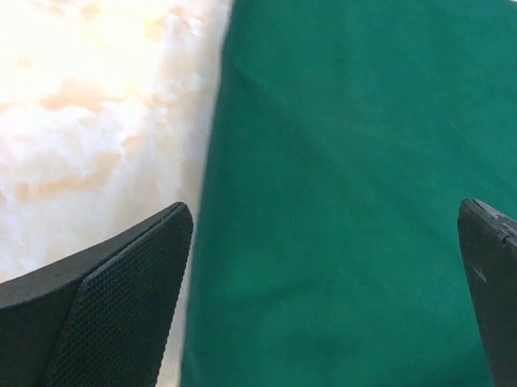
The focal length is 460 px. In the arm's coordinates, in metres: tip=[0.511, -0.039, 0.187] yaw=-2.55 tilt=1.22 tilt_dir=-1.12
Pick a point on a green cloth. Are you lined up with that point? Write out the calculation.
Green cloth: at (415, 98)
Going straight down, the gripper lands at: (258, 246)
Gap right in the picture: about 0.094 m
Gap up in the picture: about 0.095 m
Picture right, in the arm's axes = (cos(yaw), sin(yaw)) = (cos(-2.55), sin(-2.55)) = (-0.830, -0.558)
Picture up, in the arm's axes = (-sin(yaw), cos(yaw)) = (0.558, -0.830)
Move = gap right * picture right + gap up * picture up = 0.094 * (-0.830, -0.558) + 0.095 * (0.558, -0.830) = (-0.025, -0.131) m
Goal = tip + move = (0.511, -0.039) + (-0.025, -0.131) = (0.486, -0.170) m
Distance to move = sqrt((-0.025)^2 + (-0.131)^2) = 0.133 m
Lined up (within 0.02 m)? 0.133 >= 0.02, so no
